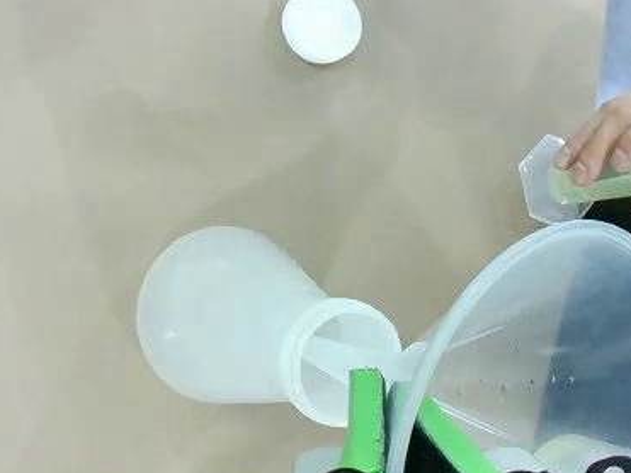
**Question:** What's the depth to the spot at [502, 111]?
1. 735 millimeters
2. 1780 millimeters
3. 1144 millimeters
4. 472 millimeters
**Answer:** 4. 472 millimeters

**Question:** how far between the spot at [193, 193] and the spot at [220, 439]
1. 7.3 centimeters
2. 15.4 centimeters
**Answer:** 2. 15.4 centimeters

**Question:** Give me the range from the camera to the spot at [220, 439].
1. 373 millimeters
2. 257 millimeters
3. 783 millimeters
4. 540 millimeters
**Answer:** 1. 373 millimeters

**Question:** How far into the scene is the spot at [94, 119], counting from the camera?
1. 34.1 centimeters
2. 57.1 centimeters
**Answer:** 1. 34.1 centimeters

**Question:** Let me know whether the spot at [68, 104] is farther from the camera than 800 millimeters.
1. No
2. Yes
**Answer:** 1. No

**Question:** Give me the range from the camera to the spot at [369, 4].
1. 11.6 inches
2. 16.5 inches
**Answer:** 2. 16.5 inches

